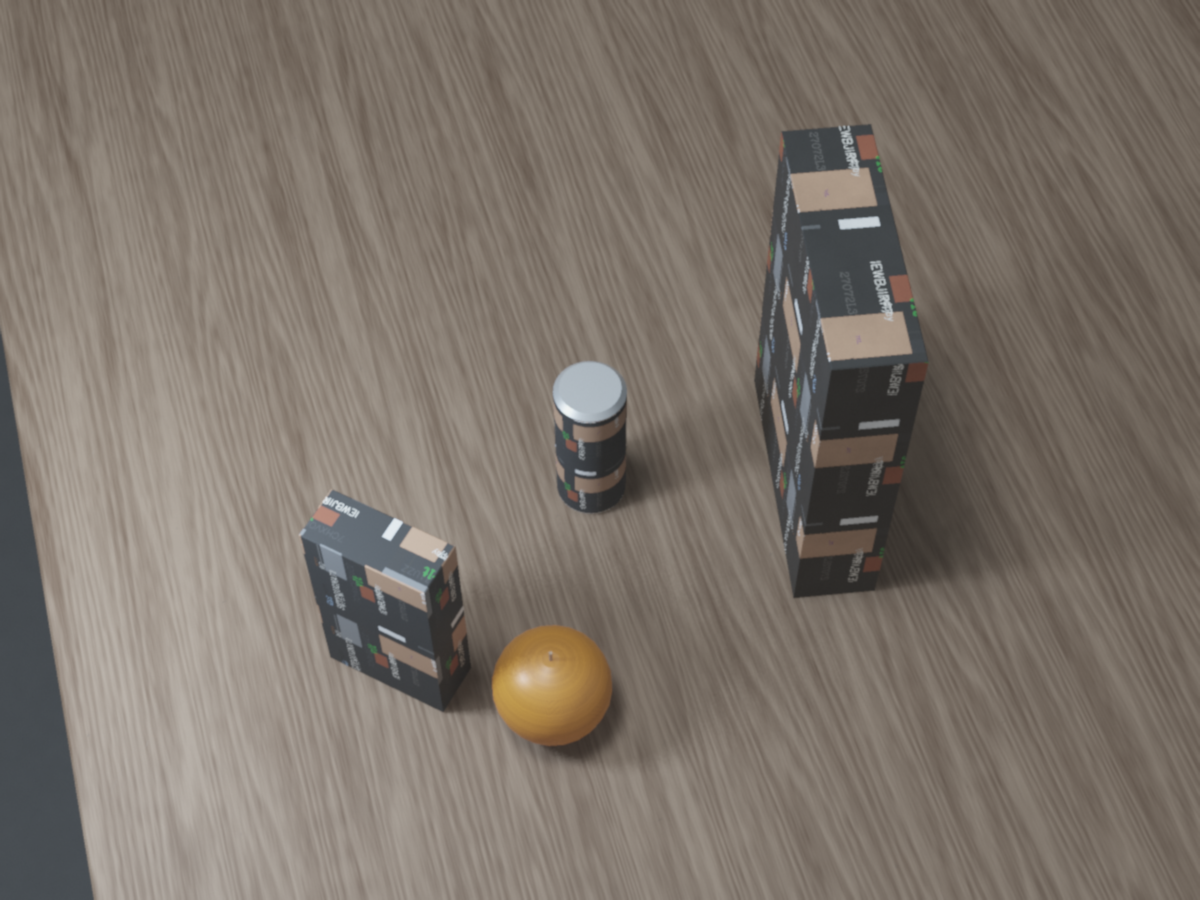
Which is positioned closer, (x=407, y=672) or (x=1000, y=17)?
(x=407, y=672)

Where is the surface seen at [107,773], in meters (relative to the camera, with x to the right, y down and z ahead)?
(-0.348, 0.229, 1.378)

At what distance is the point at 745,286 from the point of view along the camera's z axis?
1614 millimetres

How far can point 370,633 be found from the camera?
1.352 meters

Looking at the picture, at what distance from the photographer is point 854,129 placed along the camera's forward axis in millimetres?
1316

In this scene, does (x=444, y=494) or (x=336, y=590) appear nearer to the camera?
(x=336, y=590)

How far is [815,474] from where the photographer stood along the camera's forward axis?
1.309 meters

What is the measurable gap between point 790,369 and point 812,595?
0.186 metres

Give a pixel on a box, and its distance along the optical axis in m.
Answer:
[836,359], 1.211 m

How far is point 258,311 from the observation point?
63.05 inches

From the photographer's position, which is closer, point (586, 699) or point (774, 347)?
point (586, 699)

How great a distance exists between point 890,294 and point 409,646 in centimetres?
40.4

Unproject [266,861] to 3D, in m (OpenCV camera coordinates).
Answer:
(-0.230, 0.283, 1.341)

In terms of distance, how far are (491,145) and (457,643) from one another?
0.522 m

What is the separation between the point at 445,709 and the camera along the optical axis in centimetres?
140.4

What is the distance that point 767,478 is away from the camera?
1511 millimetres

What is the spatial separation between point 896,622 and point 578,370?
0.301m

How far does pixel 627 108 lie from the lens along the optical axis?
1.724 metres
